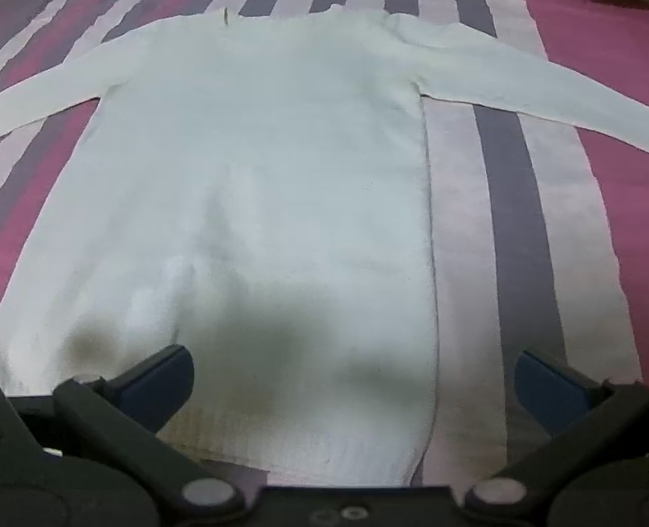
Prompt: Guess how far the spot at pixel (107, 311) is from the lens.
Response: 14.1 inches

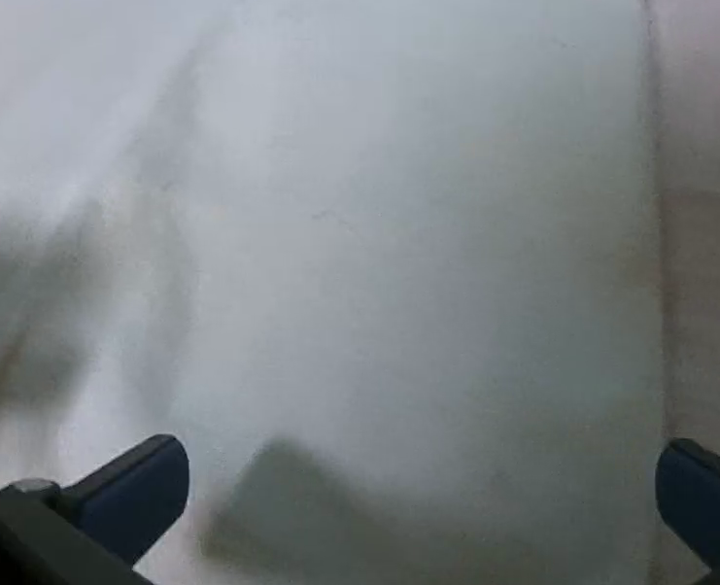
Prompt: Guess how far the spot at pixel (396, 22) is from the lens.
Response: 10.8 inches

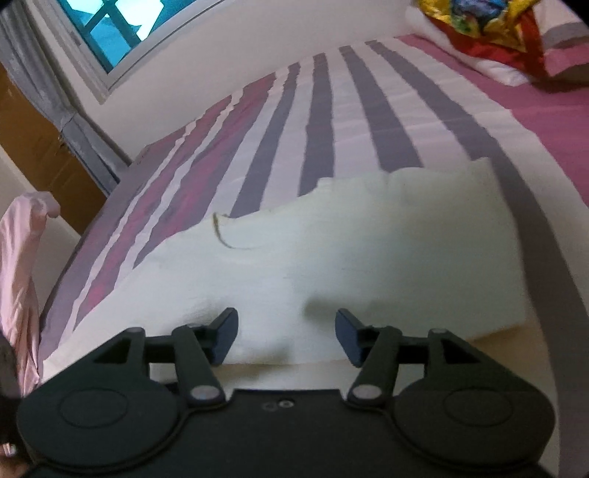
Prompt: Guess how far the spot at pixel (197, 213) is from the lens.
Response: 16.5 inches

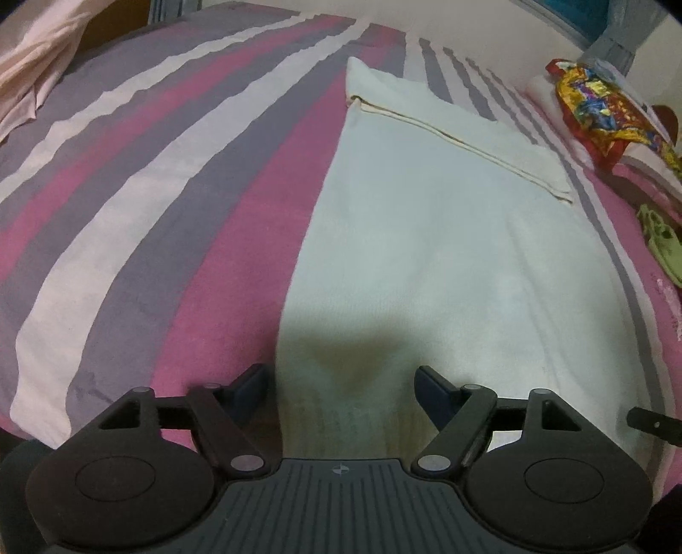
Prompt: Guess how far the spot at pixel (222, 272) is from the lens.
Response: 7.0 inches

